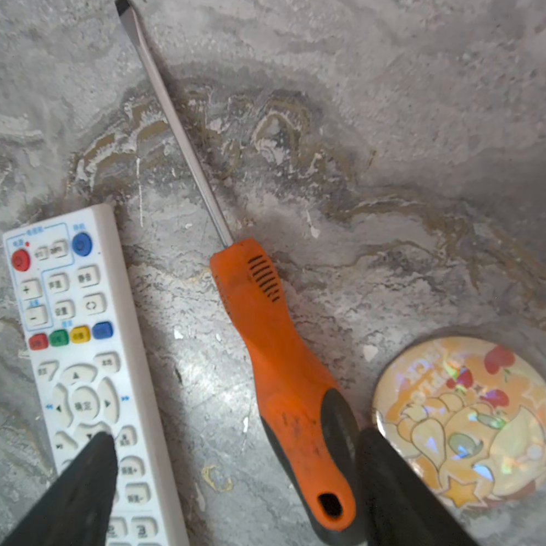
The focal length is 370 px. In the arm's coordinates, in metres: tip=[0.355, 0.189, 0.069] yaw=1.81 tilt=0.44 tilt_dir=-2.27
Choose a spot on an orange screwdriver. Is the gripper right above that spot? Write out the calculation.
Orange screwdriver: at (304, 410)
Spot straight below the gripper: (256, 388)
Offset right in the picture ≈ 0.016 m
Offset up in the picture ≈ -0.004 m
Picture right, in the arm's axes = (cos(yaw), sin(yaw)) = (cos(1.81), sin(1.81)) = (-0.237, 0.972)
Picture up, in the arm's axes = (-sin(yaw), cos(yaw)) = (-0.972, -0.237)
Move = offset right × picture right + offset up × picture up = 0.016 × (-0.237, 0.972) + (-0.004) × (-0.972, -0.237) = (0.000, 0.017) m
New position = tip + move = (0.355, 0.189) + (0.000, 0.017) = (0.355, 0.206) m
Length of the move = √(0.000² + 0.017²) = 0.017 m
Lined up (within 0.02 m)? 0.017 < 0.02, so yes
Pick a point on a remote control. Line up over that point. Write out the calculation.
Remote control: at (62, 252)
Spot straight below the gripper: (256, 388)
Offset right in the picture ≈ -0.079 m
Offset up in the picture ≈ 0.040 m
Picture right, in the arm's axes = (cos(yaw), sin(yaw)) = (cos(1.81), sin(1.81)) = (-0.237, 0.972)
Picture up, in the arm's axes = (-sin(yaw), cos(yaw)) = (-0.972, -0.237)
Move = offset right × picture right + offset up × picture up = -0.079 × (-0.237, 0.972) + 0.040 × (-0.972, -0.237) = (-0.020, -0.086) m
New position = tip + move = (0.355, 0.189) + (-0.020, -0.086) = (0.335, 0.103) m
Length of the move = √((-0.020)² + (-0.086)²) = 0.088 m
Lined up before the move (within 0.02 m)? 0.088 ≥ 0.02, so no
